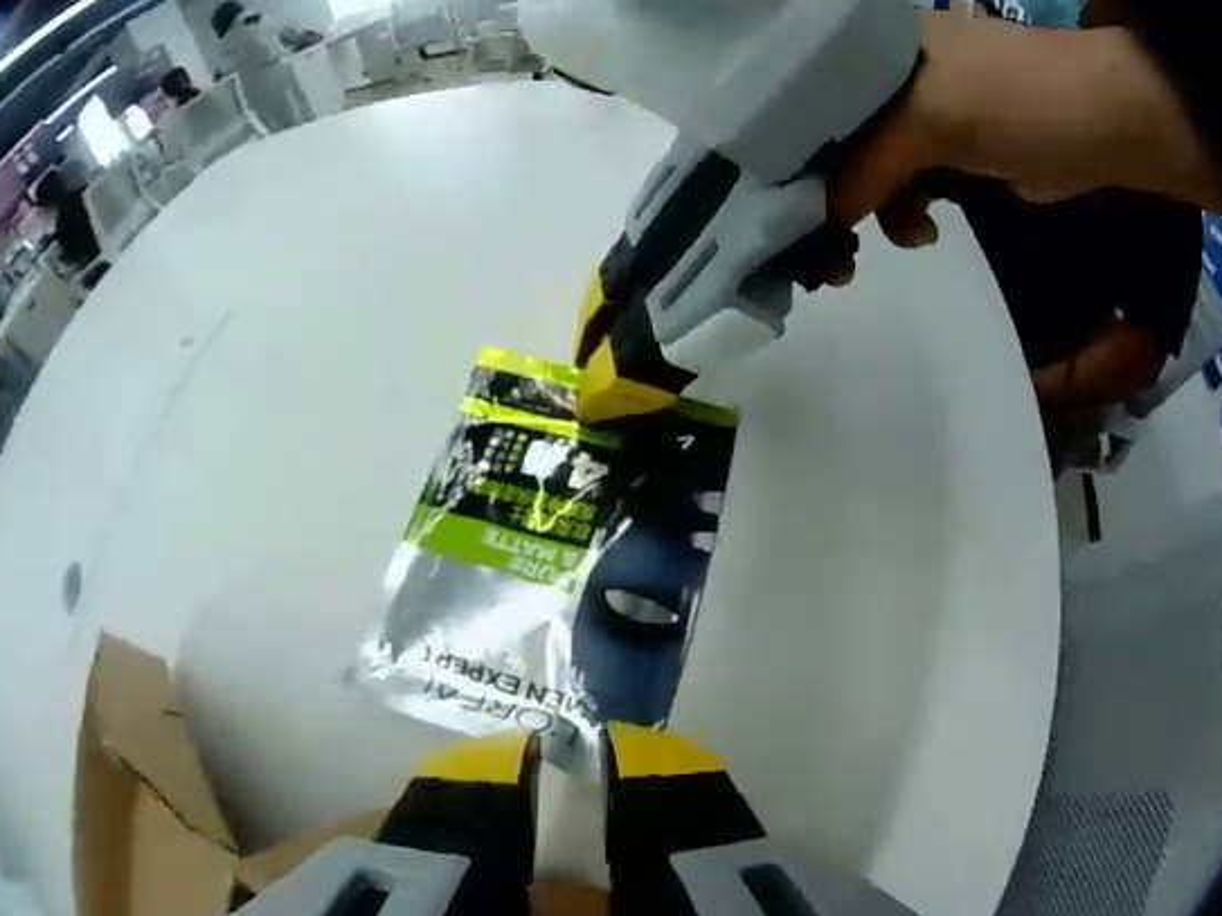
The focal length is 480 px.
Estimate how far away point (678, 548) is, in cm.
17.7
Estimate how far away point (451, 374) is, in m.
0.218
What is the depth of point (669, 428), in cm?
19.7
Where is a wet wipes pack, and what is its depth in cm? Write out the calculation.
Pixel: (545, 577)
Endpoints: (410, 520), (699, 599)
Span in the image = √((699 − 410)² + (599 − 520)²) = 300 px
Actual span ≈ 11.9 cm
Distance = focal length × actual span / span in the image = 480 × 11.9 / 300 = 19.0 cm
